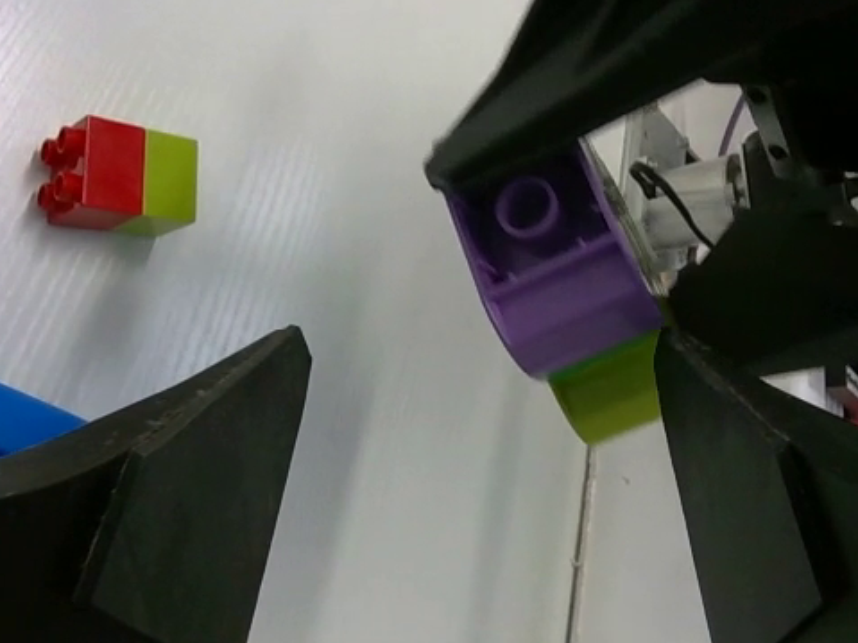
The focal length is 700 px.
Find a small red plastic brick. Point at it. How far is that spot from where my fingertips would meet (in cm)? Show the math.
Where the fingertips would meet: pixel (478, 346), depth ≈ 14.9 cm
Small red plastic brick: pixel (95, 158), depth ≈ 22.9 cm
Ahead = object depth − fingertip depth = 22.9 − 14.9 = 8.0 cm
Right of the fingertips ≈ -13.0 cm
Down from the fingertips ≈ -5.2 cm
Total distance = √(ahead² + right² + down²) = √(8.0² + (-13.0)² + (-5.2)²) = 16.1 cm
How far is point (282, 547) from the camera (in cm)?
29.1
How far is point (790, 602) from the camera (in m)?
0.080
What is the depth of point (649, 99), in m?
0.129
